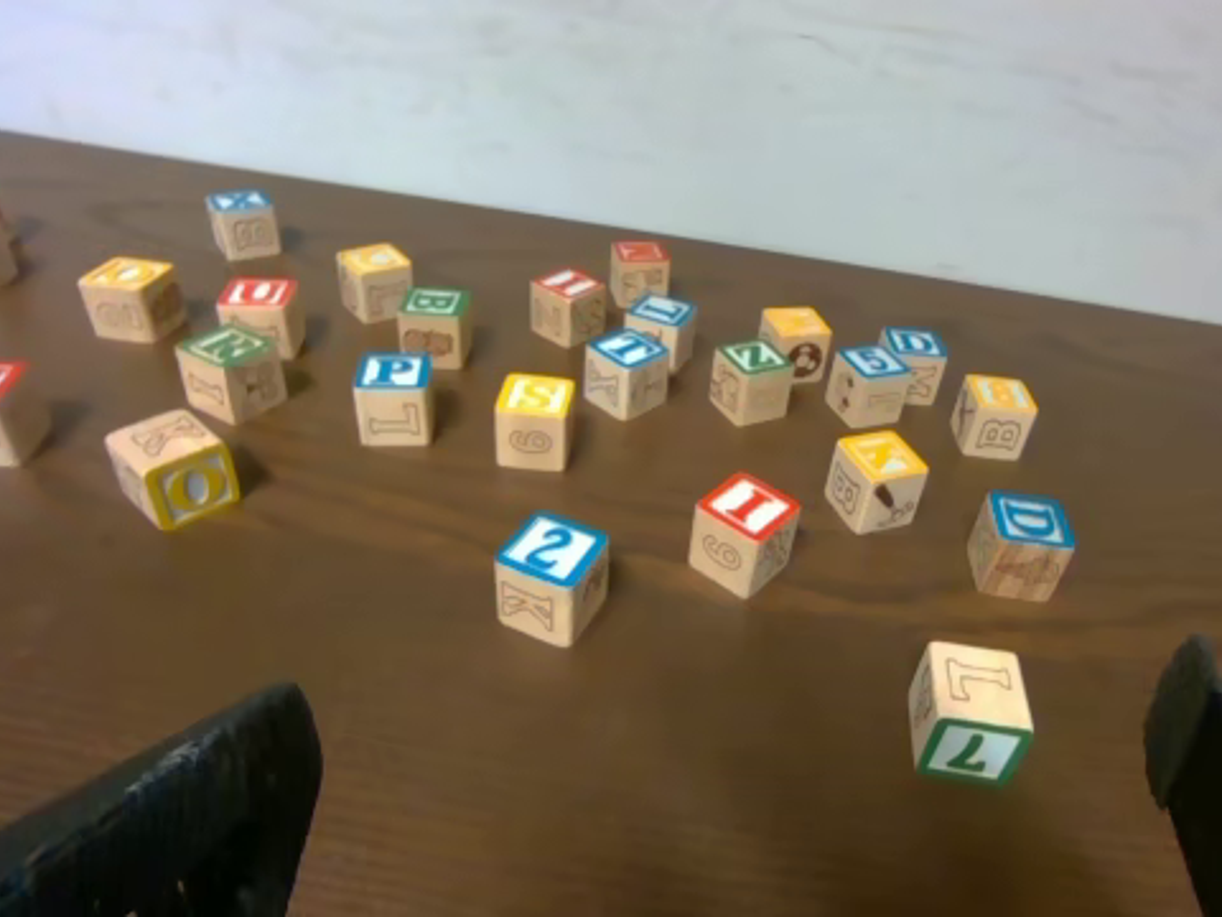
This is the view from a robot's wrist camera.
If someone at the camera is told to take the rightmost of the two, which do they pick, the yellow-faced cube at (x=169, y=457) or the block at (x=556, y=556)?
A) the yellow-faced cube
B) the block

B

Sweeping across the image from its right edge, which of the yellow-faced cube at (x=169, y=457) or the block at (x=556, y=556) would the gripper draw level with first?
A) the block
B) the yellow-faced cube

A

